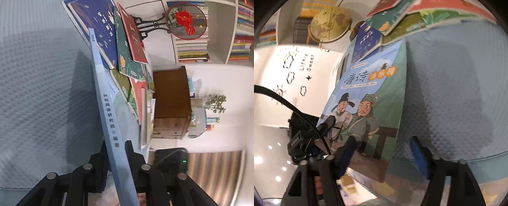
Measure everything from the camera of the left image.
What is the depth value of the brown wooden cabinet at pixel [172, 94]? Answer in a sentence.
That's 71.5 centimeters.
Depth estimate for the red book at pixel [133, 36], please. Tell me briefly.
Approximately 36.8 centimeters.
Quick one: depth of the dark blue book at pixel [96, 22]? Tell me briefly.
Close to 19.7 centimeters.
